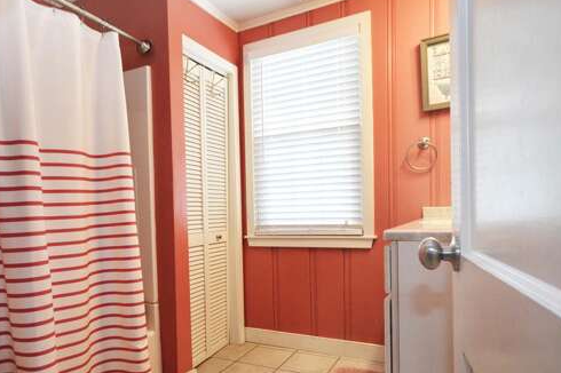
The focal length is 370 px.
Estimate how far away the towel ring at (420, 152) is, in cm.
224.0
